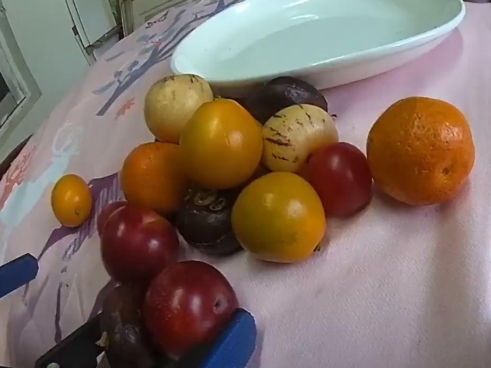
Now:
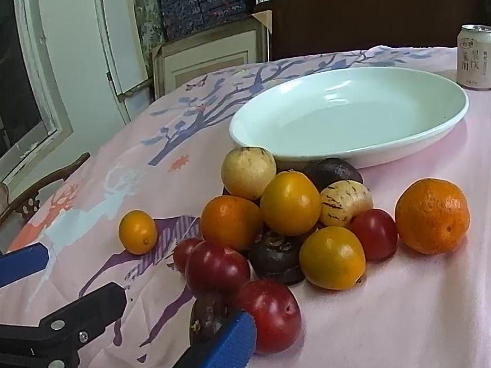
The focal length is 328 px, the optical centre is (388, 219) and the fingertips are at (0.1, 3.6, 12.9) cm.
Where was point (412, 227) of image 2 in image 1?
[391, 171]
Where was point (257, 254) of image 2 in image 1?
[183, 219]
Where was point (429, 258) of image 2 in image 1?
[417, 211]
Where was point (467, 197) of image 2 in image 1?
[471, 124]
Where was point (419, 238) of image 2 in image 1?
[402, 186]
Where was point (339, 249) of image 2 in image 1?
[285, 206]
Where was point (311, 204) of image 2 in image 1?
[246, 143]
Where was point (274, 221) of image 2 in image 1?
[196, 171]
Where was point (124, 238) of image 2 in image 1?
[57, 210]
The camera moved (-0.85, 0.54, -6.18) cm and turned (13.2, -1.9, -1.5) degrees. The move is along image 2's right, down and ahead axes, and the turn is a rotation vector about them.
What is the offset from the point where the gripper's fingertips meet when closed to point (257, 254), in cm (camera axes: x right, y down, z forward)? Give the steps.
In image 1: (183, 219)
Lens distortion: too large to triangulate
Depth: about 19.1 cm
Right of the camera: about -8.1 cm
Down from the camera: about 2.2 cm
Offset = (right, down, depth) - fingertips = (-8.1, 2.2, 19.1) - (0.1, 3.6, 12.9) = (-8.2, -1.4, 6.2) cm
Between the fingers? no
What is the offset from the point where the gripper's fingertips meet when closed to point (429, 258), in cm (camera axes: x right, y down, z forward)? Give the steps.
In image 1: (417, 211)
Lens distortion: small
With the camera's turn undone = (417, 211) rotated by (-13.2, 1.9, 1.5) degrees = (428, 289)
Shift in y = 289 - 258 = 31 px
Pixels from centre = 289 - 219 = 70 px
Depth = (focal length * move down - pixels from centre * move ahead) / shift = (328 * 0.54 - 70 * (-6.18)) / 31 = (177.12 - (-432.6)) / 31 = 609.72 / 31 = 19.7 cm
Right of the camera = (x - centre x) * depth / focal length = (429 - 388) * 19.7 / 328 = 2.5 cm
Down from the camera = (y - centre y) * depth / focal length = (258 - 219) * 19.7 / 328 = 2.3 cm
Offset = (right, down, depth) - fingertips = (2.5, 2.3, 19.7) - (0.1, 3.6, 12.9) = (2.4, -1.3, 6.8) cm
Between the fingers? no
